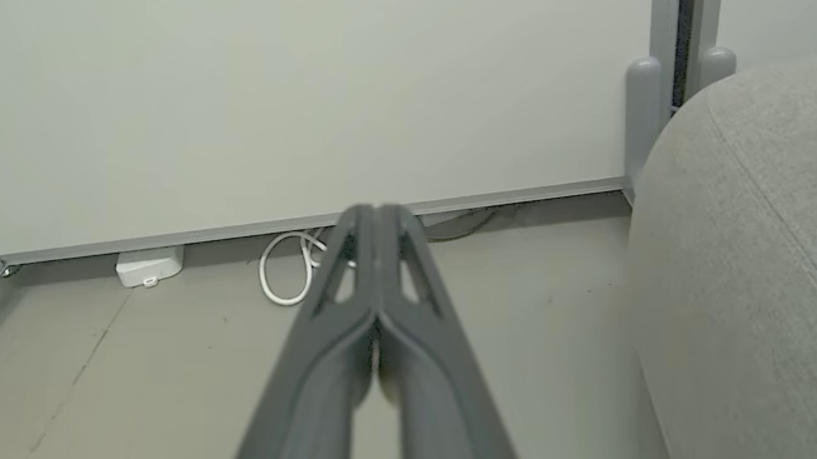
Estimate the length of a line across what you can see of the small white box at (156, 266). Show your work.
True size ≈ 9.5 cm
Edges: (117, 272), (181, 263)
Size in pixels = √((181 − 117)² + (272 − 263)²) = 65 px
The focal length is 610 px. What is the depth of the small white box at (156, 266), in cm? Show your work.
Depth = focal length × true size ÷ size in pixels = 610 × 9.5 ÷ 65 = 89.2 cm
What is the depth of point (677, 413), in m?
0.40
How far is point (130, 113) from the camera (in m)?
0.77
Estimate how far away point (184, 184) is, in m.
0.83
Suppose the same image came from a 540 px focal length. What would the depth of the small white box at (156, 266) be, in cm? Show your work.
Depth = focal length × true size ÷ size in pixels = 540 × 9.5 ÷ 65 = 78.9 cm
